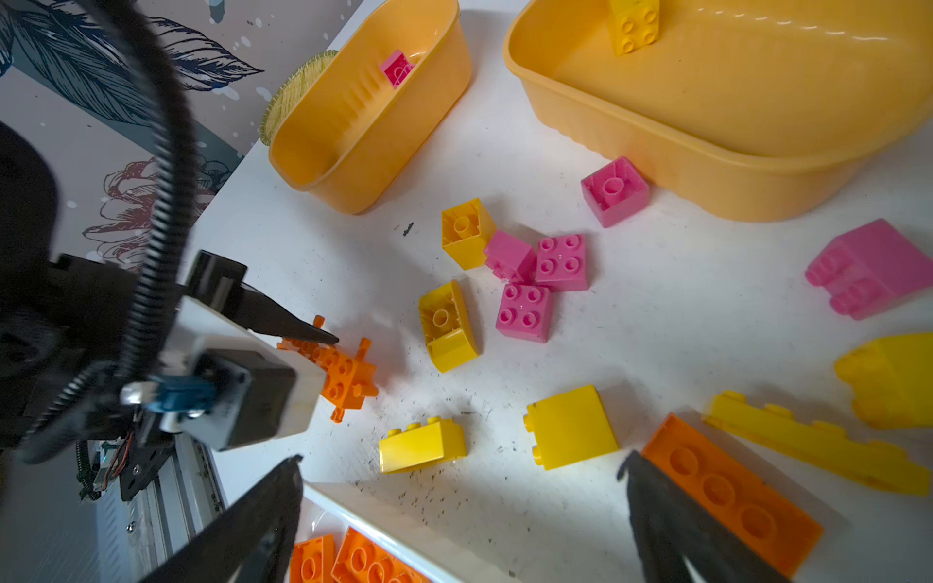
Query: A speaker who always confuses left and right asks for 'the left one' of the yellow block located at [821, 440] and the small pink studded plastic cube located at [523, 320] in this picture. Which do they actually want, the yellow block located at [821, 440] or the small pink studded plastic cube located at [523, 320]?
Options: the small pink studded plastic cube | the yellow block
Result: the yellow block
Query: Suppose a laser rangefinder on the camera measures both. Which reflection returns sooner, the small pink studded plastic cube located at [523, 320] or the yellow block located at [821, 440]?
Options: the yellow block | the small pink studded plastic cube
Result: the yellow block
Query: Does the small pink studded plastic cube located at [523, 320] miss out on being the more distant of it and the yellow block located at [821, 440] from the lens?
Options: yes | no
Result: no
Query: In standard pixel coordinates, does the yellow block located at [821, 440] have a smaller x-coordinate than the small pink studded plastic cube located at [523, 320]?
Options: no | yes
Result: no
